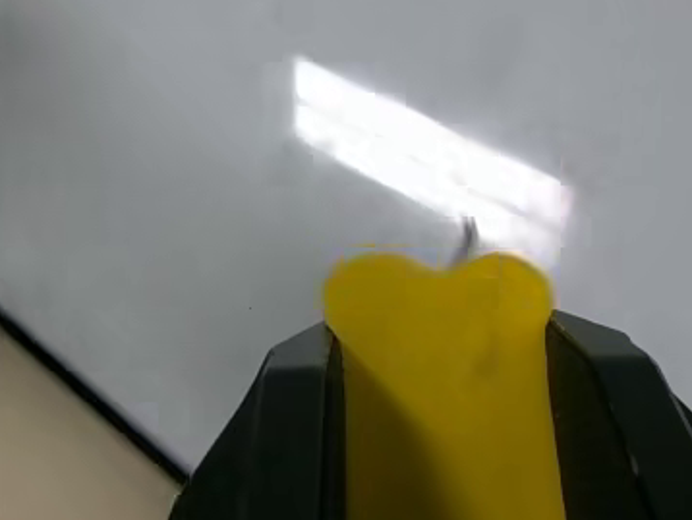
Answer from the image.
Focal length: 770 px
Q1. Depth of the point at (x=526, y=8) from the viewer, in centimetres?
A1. The camera is 15.7 cm from the point at (x=526, y=8).

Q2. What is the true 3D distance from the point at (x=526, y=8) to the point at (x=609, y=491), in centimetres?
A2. Roughly 11.5 cm.

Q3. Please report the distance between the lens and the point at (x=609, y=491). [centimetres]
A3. It's roughly 7.0 cm from the lens.

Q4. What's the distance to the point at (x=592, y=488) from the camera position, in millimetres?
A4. The depth is 75 mm.

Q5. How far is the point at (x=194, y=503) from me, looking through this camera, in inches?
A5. That's 2.7 in.

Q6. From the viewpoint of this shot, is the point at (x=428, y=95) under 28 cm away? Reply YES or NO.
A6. YES

